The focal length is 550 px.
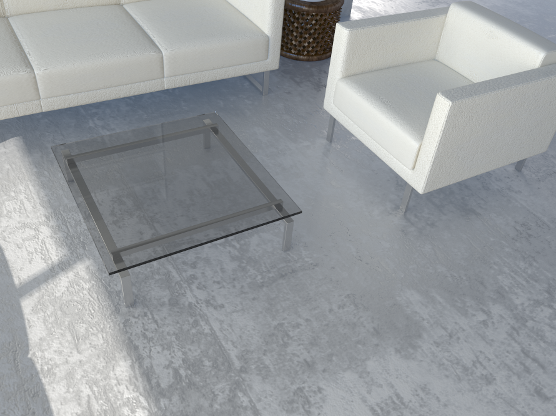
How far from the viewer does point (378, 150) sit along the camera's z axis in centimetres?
244

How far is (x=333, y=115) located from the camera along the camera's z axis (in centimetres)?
267

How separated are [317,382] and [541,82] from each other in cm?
150

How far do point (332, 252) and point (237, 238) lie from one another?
0.38 metres

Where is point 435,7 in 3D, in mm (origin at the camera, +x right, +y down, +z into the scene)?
(1266, -1614, 4414)

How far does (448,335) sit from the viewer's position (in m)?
1.93

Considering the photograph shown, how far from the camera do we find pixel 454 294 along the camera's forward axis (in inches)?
82.0

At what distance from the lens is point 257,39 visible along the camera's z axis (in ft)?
9.30

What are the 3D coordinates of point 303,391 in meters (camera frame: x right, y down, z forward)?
(0.08, 0.57, 1.73)

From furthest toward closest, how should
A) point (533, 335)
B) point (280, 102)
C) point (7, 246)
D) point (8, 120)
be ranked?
1. point (280, 102)
2. point (8, 120)
3. point (7, 246)
4. point (533, 335)

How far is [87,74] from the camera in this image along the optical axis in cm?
249

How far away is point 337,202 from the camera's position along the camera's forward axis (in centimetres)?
244

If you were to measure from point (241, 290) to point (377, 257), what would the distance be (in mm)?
567

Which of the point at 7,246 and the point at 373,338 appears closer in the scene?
the point at 373,338

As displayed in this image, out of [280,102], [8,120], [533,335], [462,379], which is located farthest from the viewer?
[280,102]

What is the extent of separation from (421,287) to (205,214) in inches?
33.9

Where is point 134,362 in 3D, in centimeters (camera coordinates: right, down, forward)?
(-45, 49, 176)

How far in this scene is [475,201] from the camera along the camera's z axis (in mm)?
2531

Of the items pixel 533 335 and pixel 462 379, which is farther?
pixel 533 335

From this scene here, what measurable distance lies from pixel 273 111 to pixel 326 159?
1.58 feet

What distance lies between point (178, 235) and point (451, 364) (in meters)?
1.03

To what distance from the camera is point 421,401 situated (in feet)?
5.68

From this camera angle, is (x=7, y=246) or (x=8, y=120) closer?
(x=7, y=246)
